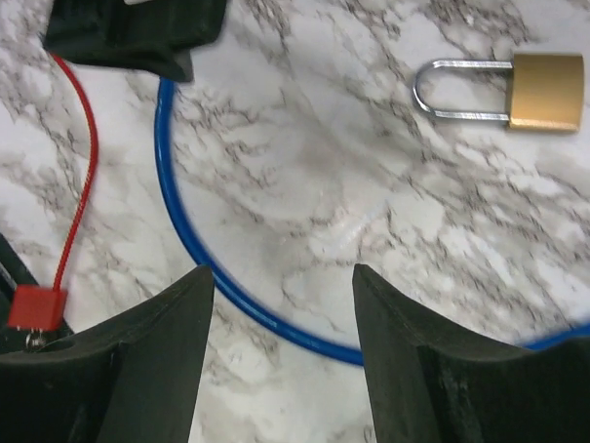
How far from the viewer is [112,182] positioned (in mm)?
324

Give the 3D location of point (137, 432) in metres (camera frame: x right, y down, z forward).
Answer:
(-0.031, 0.041, 0.074)

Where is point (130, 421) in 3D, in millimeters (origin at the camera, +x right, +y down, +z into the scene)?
(-31, 37, 71)

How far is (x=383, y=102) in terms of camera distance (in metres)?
0.30

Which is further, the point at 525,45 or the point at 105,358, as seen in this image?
the point at 525,45

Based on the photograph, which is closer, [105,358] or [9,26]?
[105,358]

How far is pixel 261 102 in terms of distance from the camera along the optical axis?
12.34 inches

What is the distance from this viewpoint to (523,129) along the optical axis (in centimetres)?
27.0

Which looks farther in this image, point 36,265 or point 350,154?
point 36,265

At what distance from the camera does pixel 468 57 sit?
0.959ft

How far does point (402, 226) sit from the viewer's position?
0.28 meters

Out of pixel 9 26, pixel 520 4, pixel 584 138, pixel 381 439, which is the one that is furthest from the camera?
pixel 9 26

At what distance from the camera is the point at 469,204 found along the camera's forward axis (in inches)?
10.80

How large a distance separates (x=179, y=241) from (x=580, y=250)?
292 mm

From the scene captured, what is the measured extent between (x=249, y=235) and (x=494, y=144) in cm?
19.5

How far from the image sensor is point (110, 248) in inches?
12.36

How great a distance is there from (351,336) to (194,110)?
220 millimetres

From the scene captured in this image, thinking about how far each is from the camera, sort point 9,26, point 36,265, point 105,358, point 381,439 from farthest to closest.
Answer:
point 9,26 > point 36,265 > point 381,439 > point 105,358

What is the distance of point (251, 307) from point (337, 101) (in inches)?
6.79

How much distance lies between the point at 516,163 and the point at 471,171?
32mm

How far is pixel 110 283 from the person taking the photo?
0.31 metres

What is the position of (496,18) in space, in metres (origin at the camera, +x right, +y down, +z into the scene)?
(0.157, -0.158, 0.294)

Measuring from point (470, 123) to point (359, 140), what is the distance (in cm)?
8.3
